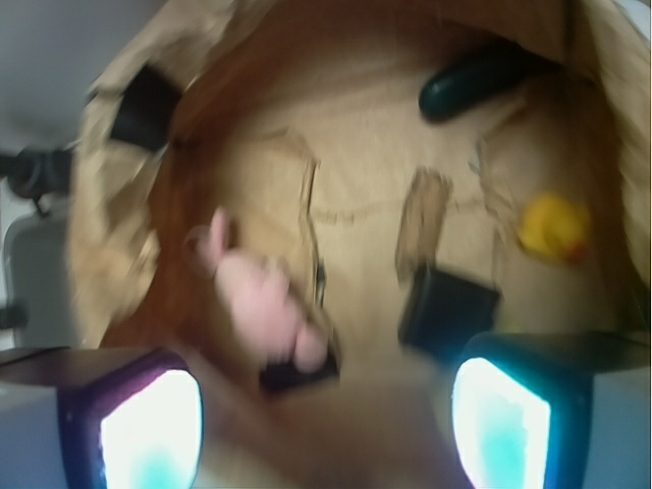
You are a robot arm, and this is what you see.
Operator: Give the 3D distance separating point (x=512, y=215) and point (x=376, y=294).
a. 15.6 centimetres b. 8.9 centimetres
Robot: b
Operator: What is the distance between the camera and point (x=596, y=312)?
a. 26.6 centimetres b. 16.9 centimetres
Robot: b
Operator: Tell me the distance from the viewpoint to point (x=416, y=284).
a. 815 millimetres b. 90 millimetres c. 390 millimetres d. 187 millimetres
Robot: d
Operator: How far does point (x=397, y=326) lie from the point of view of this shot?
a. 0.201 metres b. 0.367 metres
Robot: a
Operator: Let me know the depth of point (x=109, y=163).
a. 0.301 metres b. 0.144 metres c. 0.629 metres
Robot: b
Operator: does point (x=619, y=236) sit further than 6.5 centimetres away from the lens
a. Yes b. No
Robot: a
